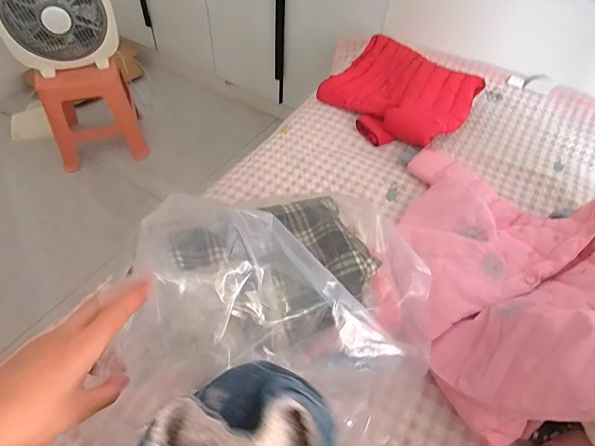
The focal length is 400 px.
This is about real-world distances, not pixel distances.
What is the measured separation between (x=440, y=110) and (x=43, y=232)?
1.327m

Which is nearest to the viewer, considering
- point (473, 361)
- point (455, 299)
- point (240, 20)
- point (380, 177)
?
point (473, 361)

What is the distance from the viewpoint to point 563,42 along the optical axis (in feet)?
3.661

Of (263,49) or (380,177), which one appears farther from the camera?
(263,49)

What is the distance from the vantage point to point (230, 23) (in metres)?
1.841

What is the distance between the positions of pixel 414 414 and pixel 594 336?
271 mm

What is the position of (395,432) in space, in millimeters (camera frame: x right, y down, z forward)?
(148, 316, 599)

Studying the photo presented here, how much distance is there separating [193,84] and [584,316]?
191.9 centimetres

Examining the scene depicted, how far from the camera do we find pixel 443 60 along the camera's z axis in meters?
1.268

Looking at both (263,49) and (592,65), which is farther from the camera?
(263,49)

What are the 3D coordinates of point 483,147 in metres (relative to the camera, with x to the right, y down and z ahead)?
(0.480, -0.196, 1.025)

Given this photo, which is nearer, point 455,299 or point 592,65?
point 455,299

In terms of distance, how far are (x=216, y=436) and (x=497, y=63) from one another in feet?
4.346

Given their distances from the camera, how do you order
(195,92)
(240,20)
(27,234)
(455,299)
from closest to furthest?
(455,299)
(27,234)
(240,20)
(195,92)

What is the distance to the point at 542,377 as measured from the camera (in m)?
0.489

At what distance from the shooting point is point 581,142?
105.8 cm

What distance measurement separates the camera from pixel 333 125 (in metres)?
1.066

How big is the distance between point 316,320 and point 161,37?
1.891 metres

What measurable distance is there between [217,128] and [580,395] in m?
1.872

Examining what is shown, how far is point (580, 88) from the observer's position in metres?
1.149

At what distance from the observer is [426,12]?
1.230 m

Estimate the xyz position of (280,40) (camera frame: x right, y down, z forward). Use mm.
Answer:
(-68, -725, 1582)

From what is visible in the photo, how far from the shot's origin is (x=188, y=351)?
39.9cm
